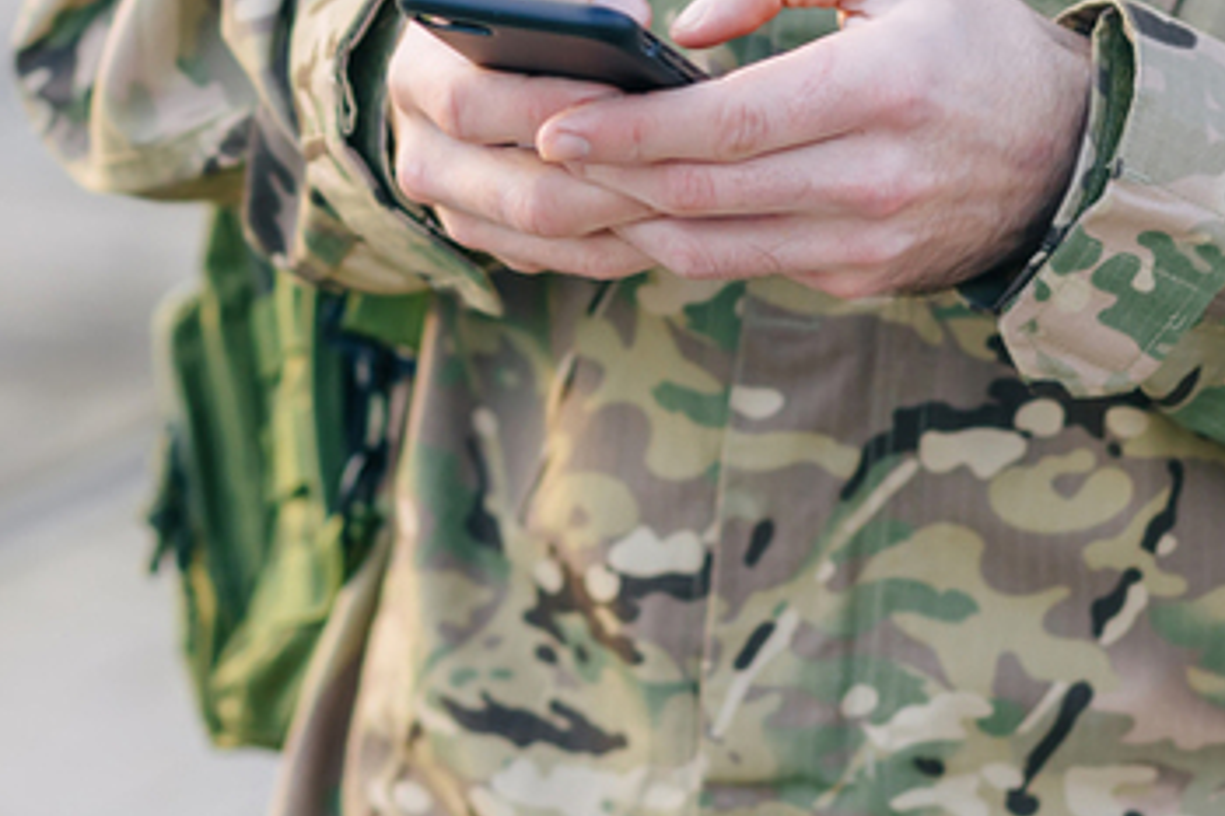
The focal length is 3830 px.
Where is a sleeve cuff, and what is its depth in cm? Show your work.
Position in the image: (1149, 201)
Edge pixels: (1076, 393), (1212, 40)
Apparent size = sqrt((1212 - 1076)**2 + (393 - 40)**2) = 378 px
Actual size ~ 10.4 cm
Distance = focal length * actual size / apparent size = 3830 * 10.4 / 378 = 105.4 cm
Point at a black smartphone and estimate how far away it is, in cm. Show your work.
Position in the image: (544, 36)
Edge pixels: (397, 1), (708, 75)
Apparent size = sqrt((708 - 397)**2 + (75 - 1)**2) = 320 px
Actual size ~ 8.6 cm
Distance = focal length * actual size / apparent size = 3830 * 8.6 / 320 = 102.9 cm
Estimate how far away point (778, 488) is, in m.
1.16
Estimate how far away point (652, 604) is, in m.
1.18
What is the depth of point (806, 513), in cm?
115.8
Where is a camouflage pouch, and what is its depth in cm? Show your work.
Position in the image: (267, 471)
Edge pixels: (246, 744), (281, 274)
Apparent size = sqrt((281 - 246)**2 + (744 - 274)**2) = 471 px
Actual size ~ 17.2 cm
Distance = focal length * actual size / apparent size = 3830 * 17.2 / 471 = 139.9 cm
